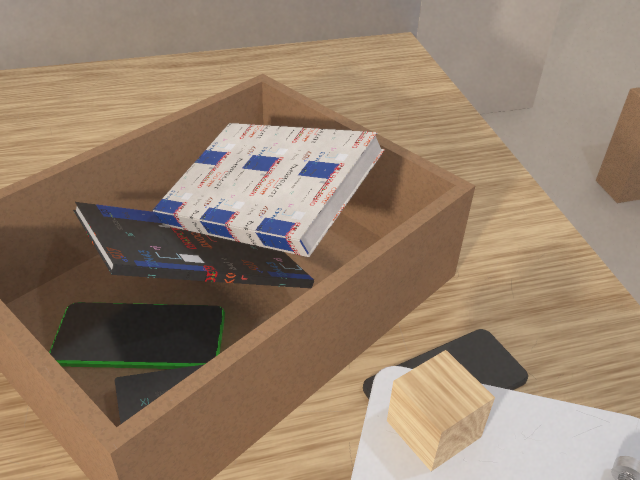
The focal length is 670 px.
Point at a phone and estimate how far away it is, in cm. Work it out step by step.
Position in the image: (138, 335)
Opposite edges: (56, 333), (221, 337)
Span in pixels = √((221 − 56)² + (337 − 333)²) = 165 px
Actual span ≈ 15.4 cm
Depth = focal length × actual span / span in pixels = 670 × 15.4 / 165 = 62.5 cm
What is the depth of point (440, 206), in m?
0.61
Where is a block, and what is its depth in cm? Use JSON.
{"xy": [439, 409], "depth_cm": 39.6}
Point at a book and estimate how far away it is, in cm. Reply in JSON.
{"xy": [271, 185], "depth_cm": 59.2}
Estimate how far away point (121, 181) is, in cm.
69.5
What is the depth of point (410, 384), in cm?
40.9
